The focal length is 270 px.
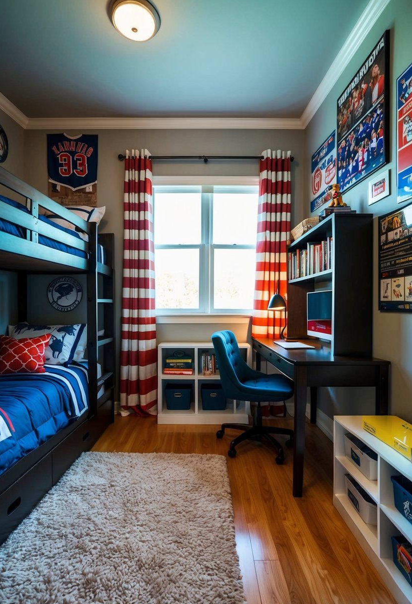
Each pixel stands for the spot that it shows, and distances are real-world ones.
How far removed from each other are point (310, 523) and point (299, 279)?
65.9 inches

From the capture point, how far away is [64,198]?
9.17 feet

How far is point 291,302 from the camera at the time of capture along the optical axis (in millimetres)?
2567

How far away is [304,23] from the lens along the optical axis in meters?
1.77

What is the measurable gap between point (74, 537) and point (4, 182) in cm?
174

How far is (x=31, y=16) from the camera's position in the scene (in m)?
1.72

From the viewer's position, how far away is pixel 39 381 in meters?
1.76

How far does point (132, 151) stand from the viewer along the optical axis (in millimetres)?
2703

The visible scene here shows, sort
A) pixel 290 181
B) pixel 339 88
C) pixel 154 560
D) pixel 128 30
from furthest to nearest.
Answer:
pixel 290 181 > pixel 339 88 > pixel 128 30 > pixel 154 560

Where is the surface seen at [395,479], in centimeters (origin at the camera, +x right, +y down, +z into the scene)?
(78, 73, 111)

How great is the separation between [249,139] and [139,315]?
213 cm

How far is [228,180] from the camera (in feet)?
9.16

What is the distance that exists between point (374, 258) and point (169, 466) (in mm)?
1895

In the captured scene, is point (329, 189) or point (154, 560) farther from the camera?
point (329, 189)

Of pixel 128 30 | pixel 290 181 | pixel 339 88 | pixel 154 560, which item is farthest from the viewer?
pixel 290 181

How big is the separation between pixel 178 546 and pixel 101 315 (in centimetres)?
210

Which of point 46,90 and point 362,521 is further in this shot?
point 46,90

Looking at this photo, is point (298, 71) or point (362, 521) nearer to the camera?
point (362, 521)

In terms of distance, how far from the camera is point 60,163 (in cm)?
279

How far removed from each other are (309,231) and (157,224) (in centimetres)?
161

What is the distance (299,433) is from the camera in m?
1.57

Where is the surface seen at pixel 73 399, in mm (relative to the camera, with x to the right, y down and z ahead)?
(-892, 653, 1819)

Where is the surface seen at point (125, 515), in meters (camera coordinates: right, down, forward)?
(-0.42, 1.11, 1.40)
